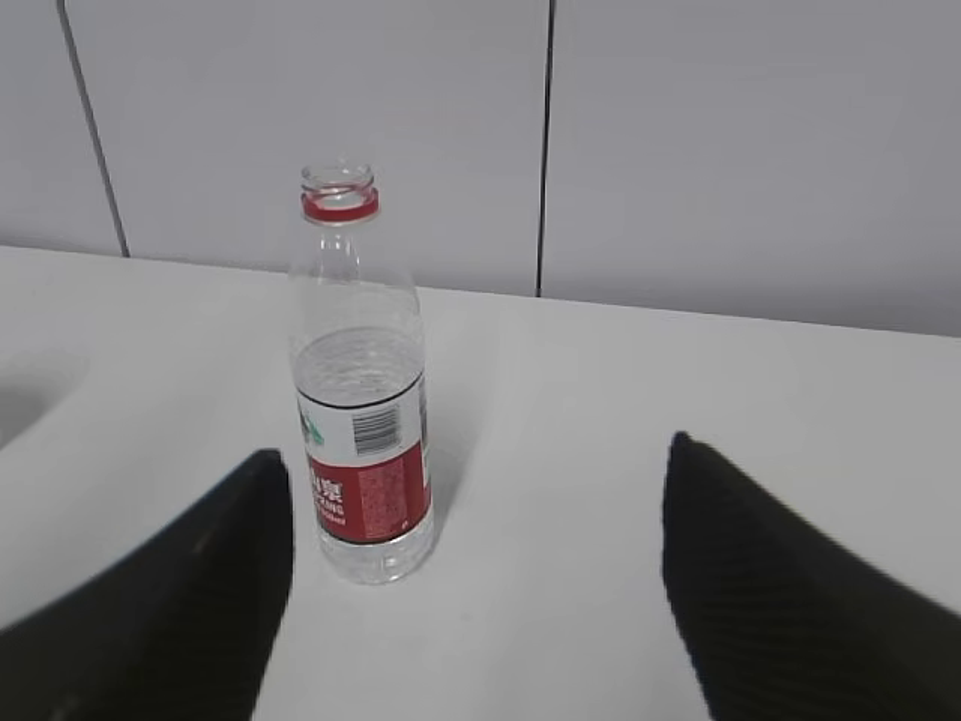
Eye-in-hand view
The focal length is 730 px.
lens-to-bottle distance: 13 inches.
L/R offset from the fingertips to the bottle: 2 inches to the left.
